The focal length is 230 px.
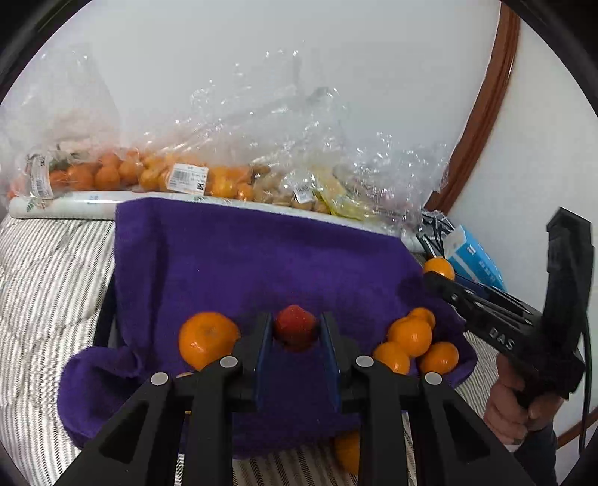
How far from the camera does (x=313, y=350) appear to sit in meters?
0.174

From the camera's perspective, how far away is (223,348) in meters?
0.125

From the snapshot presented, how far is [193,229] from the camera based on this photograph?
0.208 meters

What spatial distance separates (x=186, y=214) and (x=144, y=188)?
117 mm

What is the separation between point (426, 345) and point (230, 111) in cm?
35.7

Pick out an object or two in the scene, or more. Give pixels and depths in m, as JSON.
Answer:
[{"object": "purple terry towel", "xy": [243, 261], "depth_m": 0.219}, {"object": "small red strawberry", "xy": [295, 326], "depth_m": 0.112}]

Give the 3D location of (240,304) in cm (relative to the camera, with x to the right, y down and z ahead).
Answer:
(-4.5, 3.7, 18.4)

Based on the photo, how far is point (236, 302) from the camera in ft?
0.603

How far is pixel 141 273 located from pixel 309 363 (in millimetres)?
146

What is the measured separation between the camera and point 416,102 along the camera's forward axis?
36.4 cm

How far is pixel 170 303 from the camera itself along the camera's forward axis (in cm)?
15.9

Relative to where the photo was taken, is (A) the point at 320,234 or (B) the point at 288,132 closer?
(A) the point at 320,234

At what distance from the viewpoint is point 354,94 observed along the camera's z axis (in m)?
0.330

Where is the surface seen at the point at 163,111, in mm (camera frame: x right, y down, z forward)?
(-183, -206, 231)

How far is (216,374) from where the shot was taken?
0.072m

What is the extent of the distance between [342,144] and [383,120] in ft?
0.525

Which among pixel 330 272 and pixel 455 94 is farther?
pixel 455 94

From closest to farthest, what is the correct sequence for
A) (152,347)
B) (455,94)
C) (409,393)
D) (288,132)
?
1. (409,393)
2. (152,347)
3. (288,132)
4. (455,94)
